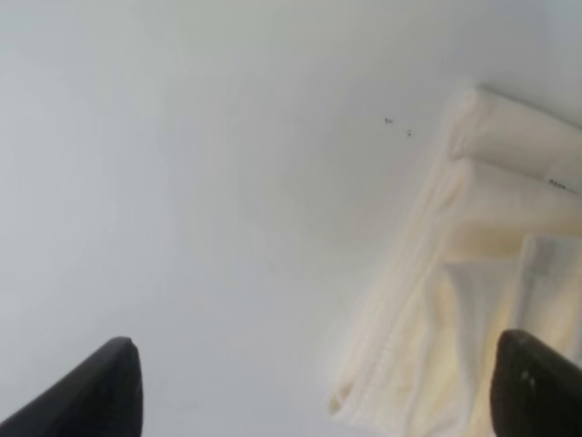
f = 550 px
i need the depth for the spot at 154,412
I need it in cm.
Answer:
21.9cm
From this vantage point, how far off is the cream towel located at 473,301 (cm)?
Answer:
20.5cm
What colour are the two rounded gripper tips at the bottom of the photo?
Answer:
The gripper tips are black.
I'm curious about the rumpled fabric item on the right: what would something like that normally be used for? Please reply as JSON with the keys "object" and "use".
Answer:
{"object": "cloth towel", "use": "wiping or drying things"}
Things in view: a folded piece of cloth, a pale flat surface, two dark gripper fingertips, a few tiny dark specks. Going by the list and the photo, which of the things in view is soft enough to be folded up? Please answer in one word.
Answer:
Cloth
